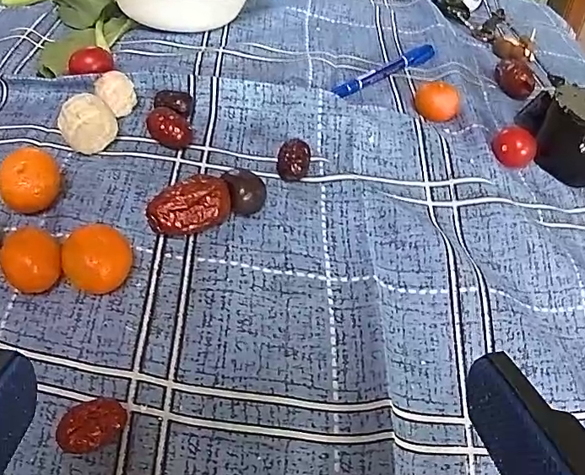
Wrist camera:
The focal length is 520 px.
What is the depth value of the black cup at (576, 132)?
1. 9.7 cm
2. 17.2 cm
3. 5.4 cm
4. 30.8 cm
4. 30.8 cm
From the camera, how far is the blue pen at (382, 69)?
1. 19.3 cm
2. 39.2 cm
2. 39.2 cm
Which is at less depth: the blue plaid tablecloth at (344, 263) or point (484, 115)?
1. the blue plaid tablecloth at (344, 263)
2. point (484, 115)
1. the blue plaid tablecloth at (344, 263)
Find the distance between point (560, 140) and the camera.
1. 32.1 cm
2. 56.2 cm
1. 32.1 cm
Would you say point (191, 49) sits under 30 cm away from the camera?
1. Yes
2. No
2. No
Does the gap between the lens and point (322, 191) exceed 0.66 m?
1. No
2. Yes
1. No
